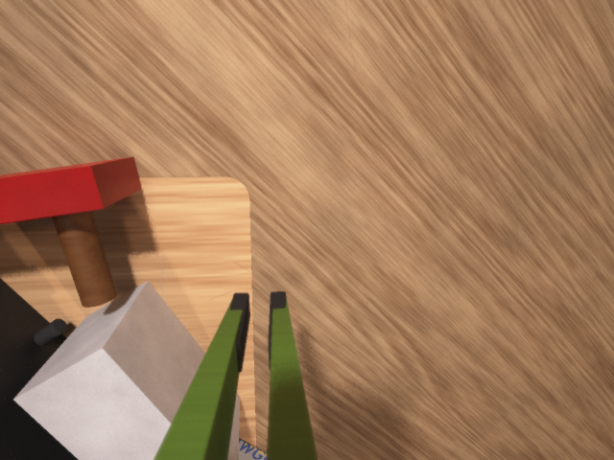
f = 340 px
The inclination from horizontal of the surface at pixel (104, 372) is 0 degrees.
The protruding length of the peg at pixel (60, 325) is 16 mm.
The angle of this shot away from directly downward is 19 degrees.
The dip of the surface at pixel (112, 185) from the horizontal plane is 90 degrees.
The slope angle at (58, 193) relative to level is 0 degrees.
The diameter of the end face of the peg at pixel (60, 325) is 10 mm.
